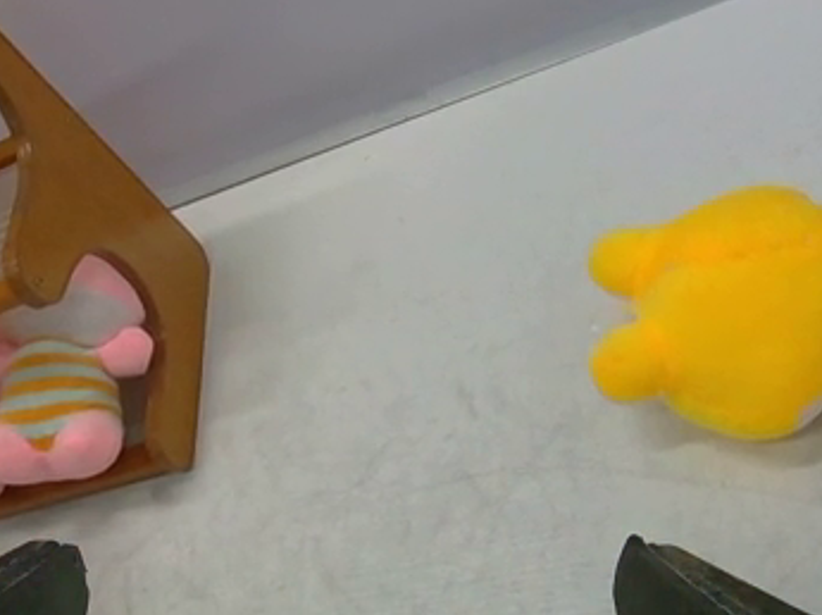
[request] Based on the image, should the gripper go left or right to retreat from the yellow toy at (761,292)?
[reply] left
[request] Determine whether a 530 millimetres forward translation of the gripper moves the fingertips beyond the point level with the yellow toy at (761,292). (yes/no)
[reply] Yes.
